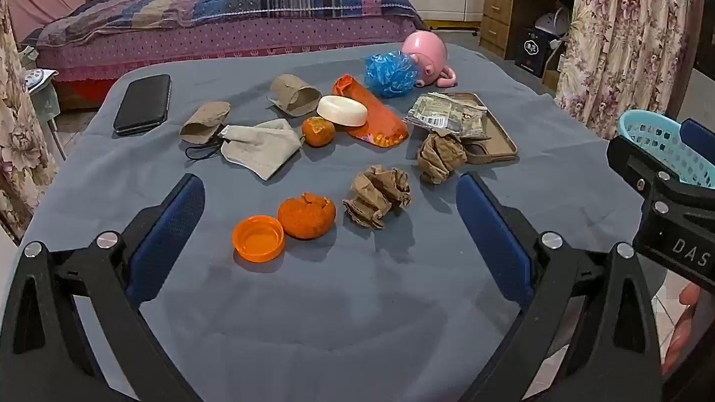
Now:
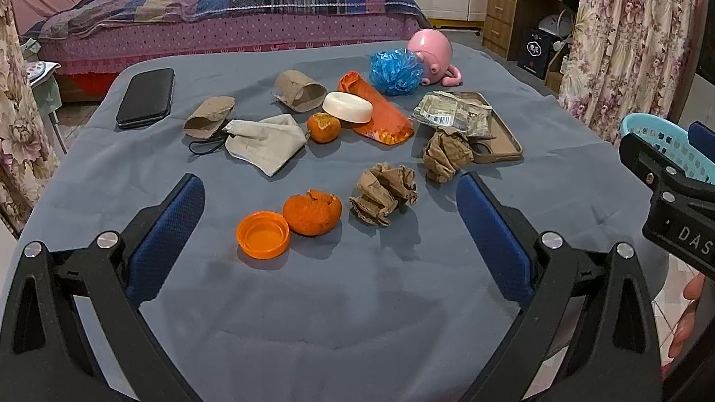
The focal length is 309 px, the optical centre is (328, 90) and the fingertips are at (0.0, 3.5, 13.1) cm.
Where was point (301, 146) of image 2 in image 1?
[296, 149]
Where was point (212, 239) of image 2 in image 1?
[209, 242]
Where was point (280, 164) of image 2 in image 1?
[275, 168]
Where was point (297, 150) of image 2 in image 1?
[292, 153]
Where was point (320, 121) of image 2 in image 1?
[314, 125]
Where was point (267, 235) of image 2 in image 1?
[263, 238]
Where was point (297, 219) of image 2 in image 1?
[292, 222]
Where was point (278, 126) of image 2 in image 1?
[273, 131]
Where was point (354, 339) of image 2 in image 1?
[349, 340]
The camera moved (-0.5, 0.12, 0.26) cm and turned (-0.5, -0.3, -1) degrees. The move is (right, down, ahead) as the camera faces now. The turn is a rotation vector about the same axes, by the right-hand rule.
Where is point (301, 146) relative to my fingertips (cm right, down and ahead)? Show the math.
In image 1: (296, 149)
Lens distortion: small
Without the rotation = (296, 149) rotated by (0.5, 0.3, 1) degrees = (297, 146)
Disparity in x = 297 - 301 = -4 px, too small to triangulate
Depth ≈ 30.9 cm
Right of the camera = (x - centre x) × depth / focal length = (301 - 328) × 30.9 / 309 = -2.7 cm
Down from the camera = (y - centre y) × depth / focal length = (146 - 90) × 30.9 / 309 = 5.6 cm
Offset = (right, down, depth) - fingertips = (-2.7, 5.6, 30.9) - (0.0, 3.5, 13.1) = (-2.7, 2.1, 17.8) cm
Between the fingers? no
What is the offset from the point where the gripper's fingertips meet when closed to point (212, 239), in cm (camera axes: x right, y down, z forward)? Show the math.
In image 1: (209, 242)
Lens distortion: too large to triangulate
Depth ≈ 20.9 cm
Right of the camera ≈ -9.1 cm
Down from the camera ≈ 11.7 cm
Offset = (right, down, depth) - fingertips = (-9.1, 11.7, 20.9) - (0.0, 3.5, 13.1) = (-9.1, 8.2, 7.8) cm
Between the fingers? no
